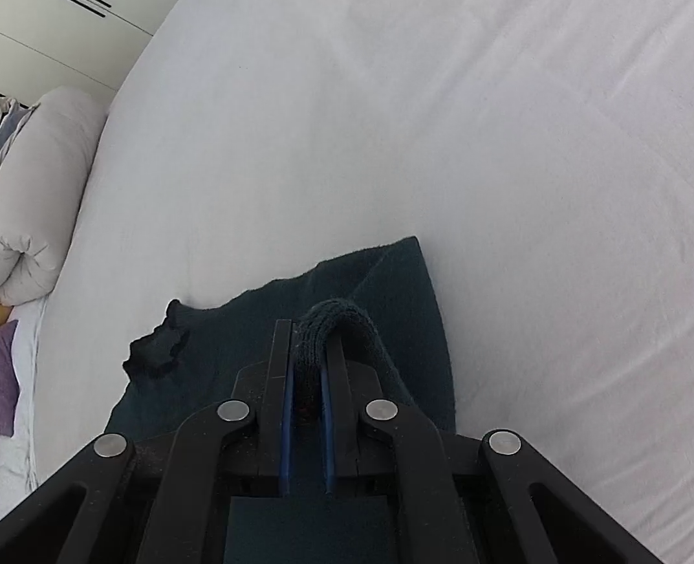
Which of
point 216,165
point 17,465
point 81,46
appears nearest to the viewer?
point 216,165

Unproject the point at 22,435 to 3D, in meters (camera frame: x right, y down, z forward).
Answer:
(-1.066, 0.566, 0.962)

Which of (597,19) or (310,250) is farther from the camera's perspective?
(310,250)

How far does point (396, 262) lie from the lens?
0.696ft

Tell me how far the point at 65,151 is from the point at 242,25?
97.7 centimetres

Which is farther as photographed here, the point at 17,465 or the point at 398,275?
the point at 17,465

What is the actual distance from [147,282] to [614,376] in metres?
0.55

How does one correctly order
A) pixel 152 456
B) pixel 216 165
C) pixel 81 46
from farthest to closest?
pixel 81 46 → pixel 216 165 → pixel 152 456

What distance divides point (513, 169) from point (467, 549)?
0.642ft

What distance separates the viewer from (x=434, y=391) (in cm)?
18.2

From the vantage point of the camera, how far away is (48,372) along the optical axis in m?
0.87

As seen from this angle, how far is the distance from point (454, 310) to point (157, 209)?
0.51 m

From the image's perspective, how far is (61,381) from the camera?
755mm

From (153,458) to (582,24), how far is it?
0.28 m

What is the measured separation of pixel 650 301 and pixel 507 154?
0.370 feet

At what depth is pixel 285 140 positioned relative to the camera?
369 millimetres

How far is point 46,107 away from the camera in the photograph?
1.12m

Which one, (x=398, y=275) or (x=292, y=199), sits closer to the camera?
(x=398, y=275)

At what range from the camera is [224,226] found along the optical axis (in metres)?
0.41

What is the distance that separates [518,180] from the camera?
7.80 inches

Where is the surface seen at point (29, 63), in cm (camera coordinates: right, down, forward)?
(-179.1, -119.5, 149.9)

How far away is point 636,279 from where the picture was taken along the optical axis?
0.15 metres

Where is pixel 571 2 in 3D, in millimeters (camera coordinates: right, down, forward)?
(151, -171, 182)
